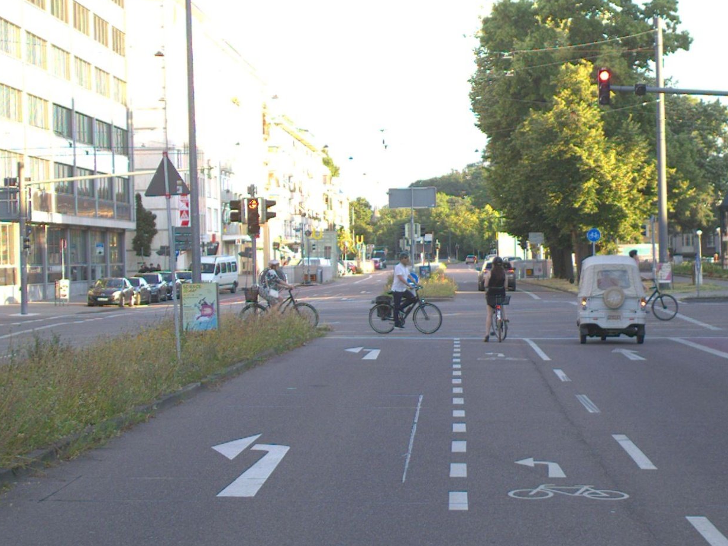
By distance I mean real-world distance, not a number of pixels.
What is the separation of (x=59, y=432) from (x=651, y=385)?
38.6 feet

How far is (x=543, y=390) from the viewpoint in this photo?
24.7 meters

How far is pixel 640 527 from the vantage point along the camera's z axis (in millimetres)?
11842

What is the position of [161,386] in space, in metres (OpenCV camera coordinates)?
(-2.10, 1.17, 21.12)

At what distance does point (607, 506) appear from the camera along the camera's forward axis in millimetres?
12985

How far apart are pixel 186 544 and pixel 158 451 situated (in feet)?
17.5

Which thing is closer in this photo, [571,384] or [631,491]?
[631,491]

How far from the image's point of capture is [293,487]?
13.9 meters

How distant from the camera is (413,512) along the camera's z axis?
1257 centimetres

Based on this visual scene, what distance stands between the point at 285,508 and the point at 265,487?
1.12m

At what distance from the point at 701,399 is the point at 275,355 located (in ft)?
31.5

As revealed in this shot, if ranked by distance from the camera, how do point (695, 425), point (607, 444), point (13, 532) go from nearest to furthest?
point (13, 532) → point (607, 444) → point (695, 425)

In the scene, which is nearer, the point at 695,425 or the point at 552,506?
the point at 552,506

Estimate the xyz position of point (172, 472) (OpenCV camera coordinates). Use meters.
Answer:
(-1.41, 1.46, 14.89)

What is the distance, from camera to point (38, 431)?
15425 mm

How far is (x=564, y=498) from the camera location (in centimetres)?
1333

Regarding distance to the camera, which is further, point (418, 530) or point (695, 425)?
point (695, 425)

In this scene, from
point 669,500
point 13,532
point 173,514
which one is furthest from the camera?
point 669,500

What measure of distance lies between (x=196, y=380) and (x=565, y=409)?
470 cm

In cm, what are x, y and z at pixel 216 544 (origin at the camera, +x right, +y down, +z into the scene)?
(-82, 149, 1123)

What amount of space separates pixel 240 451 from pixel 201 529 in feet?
15.5

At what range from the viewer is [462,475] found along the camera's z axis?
14.8 m

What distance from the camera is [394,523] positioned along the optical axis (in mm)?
12020
